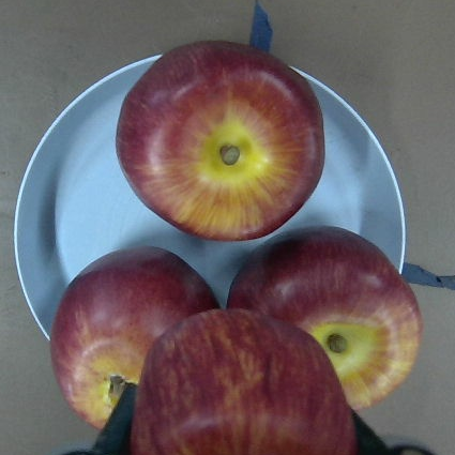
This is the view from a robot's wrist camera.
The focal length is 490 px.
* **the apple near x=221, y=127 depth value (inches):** 7
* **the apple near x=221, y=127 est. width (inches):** 3
